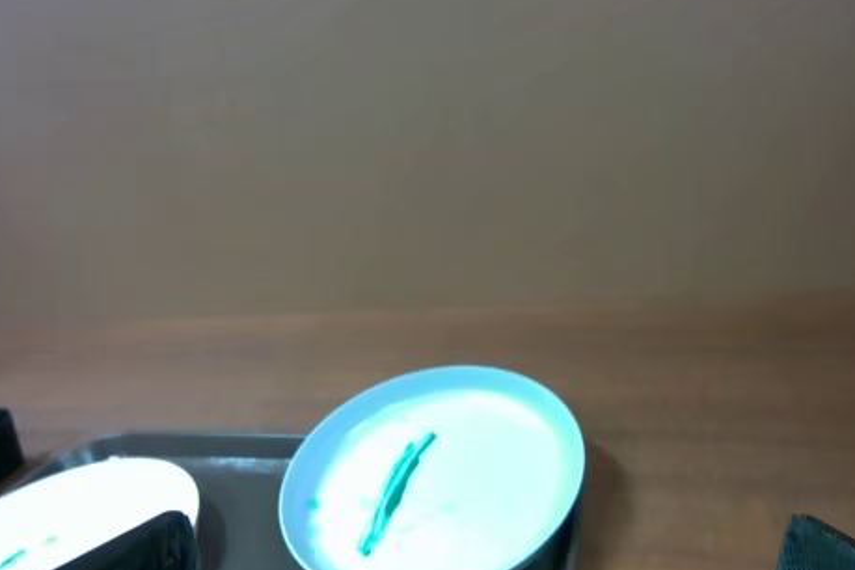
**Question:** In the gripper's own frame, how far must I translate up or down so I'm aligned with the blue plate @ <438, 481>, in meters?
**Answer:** down: 0.175 meters

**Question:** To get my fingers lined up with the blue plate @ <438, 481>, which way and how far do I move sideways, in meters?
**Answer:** left: 0.032 meters

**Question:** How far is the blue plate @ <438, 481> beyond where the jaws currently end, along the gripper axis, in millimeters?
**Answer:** 227 millimeters

